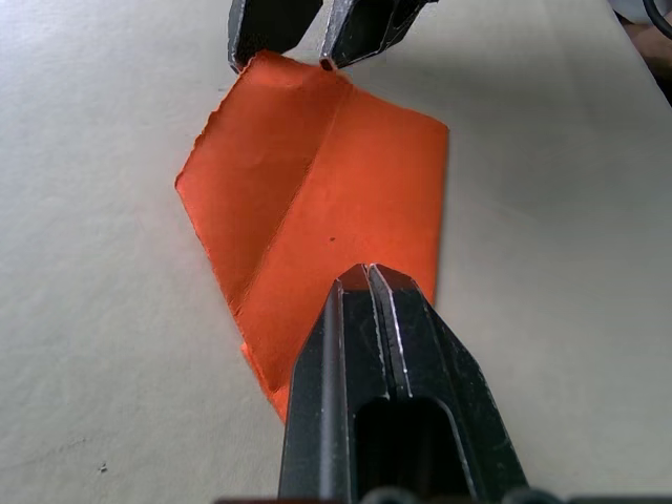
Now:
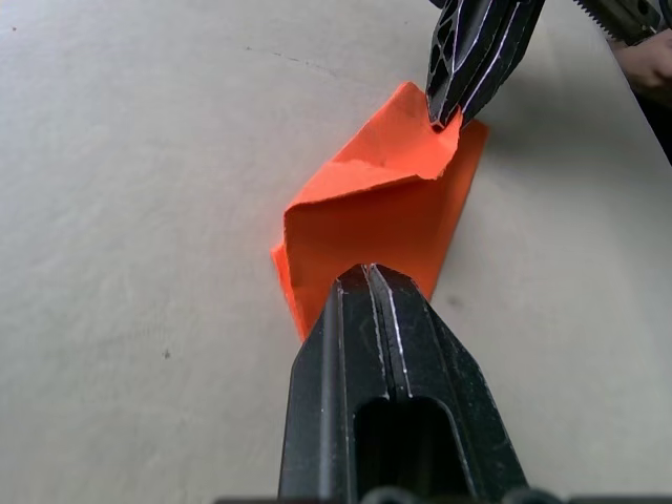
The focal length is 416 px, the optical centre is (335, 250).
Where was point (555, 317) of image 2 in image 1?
[577, 380]
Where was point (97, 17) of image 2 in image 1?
[60, 75]
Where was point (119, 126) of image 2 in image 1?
[74, 194]
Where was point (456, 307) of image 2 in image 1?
hidden
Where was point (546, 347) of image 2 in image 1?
[566, 420]
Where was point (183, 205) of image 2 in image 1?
[137, 280]
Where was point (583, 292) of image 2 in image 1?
[611, 344]
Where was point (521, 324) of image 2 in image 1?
[534, 393]
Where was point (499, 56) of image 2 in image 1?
moved
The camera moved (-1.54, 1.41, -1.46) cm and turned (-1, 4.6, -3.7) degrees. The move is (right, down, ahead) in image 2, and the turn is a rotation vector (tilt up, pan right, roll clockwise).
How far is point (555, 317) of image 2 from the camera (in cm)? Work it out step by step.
Same point in image 1: (577, 380)
Lens distortion: small
With the camera's turn undone = (577, 380) rotated by (1, -4.6, 3.7) degrees = (525, 381)
Shift in y = 381 - 317 = 64 px
Pixels from centre = 381 - 250 = 131 px
Depth = (focal length × move down - pixels from centre × move ahead) / shift = (416 × 1.41 - 131 × (-1.46)) / 64 = (586.56 - (-191.26)) / 64 = 777.82 / 64 = 12.2 cm
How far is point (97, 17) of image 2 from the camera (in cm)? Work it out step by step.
Same point in image 1: (60, 75)
Lens distortion: small
With the camera's turn undone = (60, 75) rotated by (1, -4.6, 3.7) degrees = (20, 36)
Shift in x = 20 - 97 = -77 px
Pixels from centre = 20 - 335 = -315 px
Depth = (focal length × move right - pixels from centre × move ahead) / shift = (416 × (-1.54) - (-315) × (-1.46)) / (-77) = (-640.64 - 459.9) / (-77) = -1100.54 / (-77) = 14.3 cm
